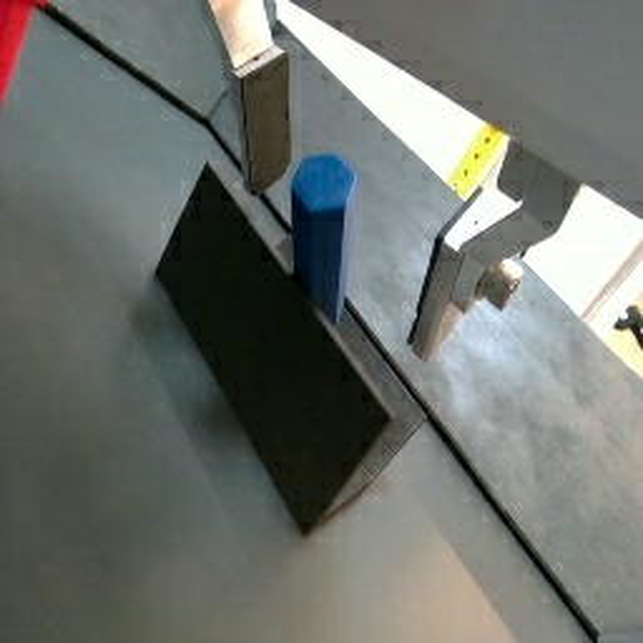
the point at 443,48 camera depth (inches)	2.8
foreground pick, the point at 450,496 vs the point at 355,516	point at 355,516
Distance (the point at 443,48, the point at 307,468) (inches)	4.4
the point at 307,468 depth from viewpoint (inches)	5.8
depth to the point at 488,164 (inches)	20.3
sensor-to-point at 609,460 distance (inches)	13.6
camera-to-point at 167,207 distance (inches)	10.0
distance from the point at 609,460 to the point at 355,516 (inches)	11.7
